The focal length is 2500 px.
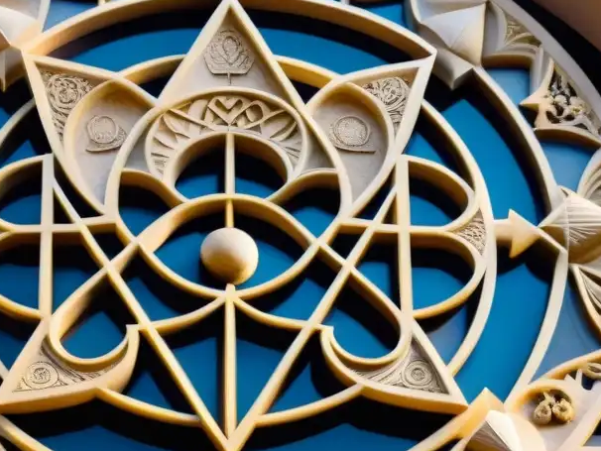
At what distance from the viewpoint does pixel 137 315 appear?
12.6m

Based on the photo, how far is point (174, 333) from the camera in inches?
500

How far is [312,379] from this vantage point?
1265cm

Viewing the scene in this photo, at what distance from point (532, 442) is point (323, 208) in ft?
5.72

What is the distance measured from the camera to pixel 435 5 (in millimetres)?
13924

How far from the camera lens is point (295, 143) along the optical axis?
1329 centimetres

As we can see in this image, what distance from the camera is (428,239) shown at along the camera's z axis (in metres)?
13.0

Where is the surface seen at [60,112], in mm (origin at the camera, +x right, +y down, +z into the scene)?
(-1288, -606, 13343)

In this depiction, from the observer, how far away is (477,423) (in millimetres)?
12477

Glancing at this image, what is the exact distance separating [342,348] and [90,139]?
183 centimetres

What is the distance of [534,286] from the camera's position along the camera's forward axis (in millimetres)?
13048

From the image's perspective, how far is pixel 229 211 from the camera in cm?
1303

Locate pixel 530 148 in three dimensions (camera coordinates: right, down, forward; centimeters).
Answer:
(122, -41, 1335)

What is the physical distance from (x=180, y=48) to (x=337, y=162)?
126cm

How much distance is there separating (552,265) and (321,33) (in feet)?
6.40

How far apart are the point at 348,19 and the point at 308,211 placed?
1296 mm

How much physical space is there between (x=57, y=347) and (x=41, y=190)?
3.44 feet

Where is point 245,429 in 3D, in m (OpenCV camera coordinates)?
(-0.27, 1.01, 12.32)
